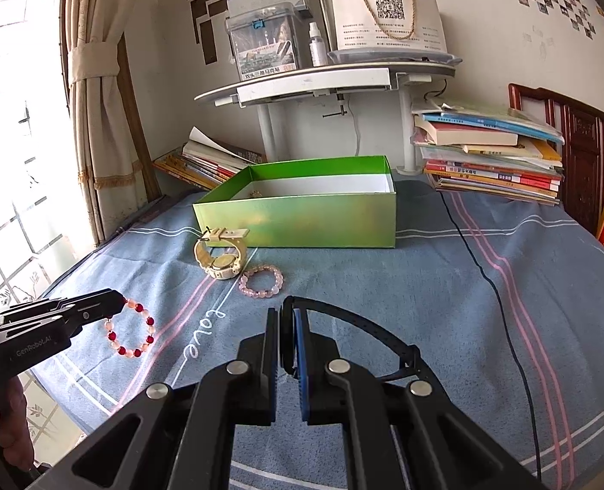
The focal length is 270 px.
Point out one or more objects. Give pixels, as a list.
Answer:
- red bead bracelet (131, 328)

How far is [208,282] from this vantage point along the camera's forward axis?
1.019ft

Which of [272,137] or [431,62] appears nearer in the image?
[431,62]

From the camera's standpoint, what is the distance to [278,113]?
25.18 inches

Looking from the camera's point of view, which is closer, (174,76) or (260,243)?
(260,243)

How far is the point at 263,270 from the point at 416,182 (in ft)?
1.185

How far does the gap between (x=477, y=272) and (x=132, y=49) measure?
0.876 m

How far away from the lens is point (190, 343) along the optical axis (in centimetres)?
22.3

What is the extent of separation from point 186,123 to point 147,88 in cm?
17.9

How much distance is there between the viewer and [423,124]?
0.437 meters

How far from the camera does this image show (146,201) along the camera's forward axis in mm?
587

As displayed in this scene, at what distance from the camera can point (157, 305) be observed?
0.277 m

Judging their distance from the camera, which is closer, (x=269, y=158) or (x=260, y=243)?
(x=260, y=243)

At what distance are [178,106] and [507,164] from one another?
2.814ft

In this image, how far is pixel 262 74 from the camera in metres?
0.471

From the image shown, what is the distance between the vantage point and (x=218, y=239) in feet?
0.945

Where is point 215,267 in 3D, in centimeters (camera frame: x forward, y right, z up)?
(31.0, -10.6, -2.7)

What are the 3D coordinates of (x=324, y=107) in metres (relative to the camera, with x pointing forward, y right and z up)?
(0.617, 0.060, 0.353)
